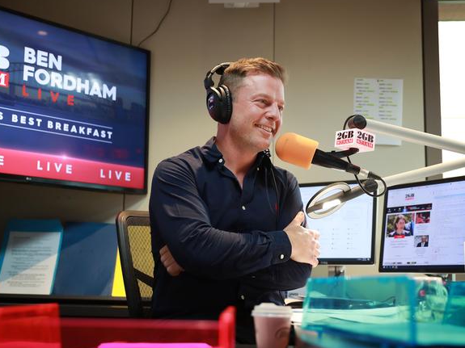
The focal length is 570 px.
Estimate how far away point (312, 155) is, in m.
1.261
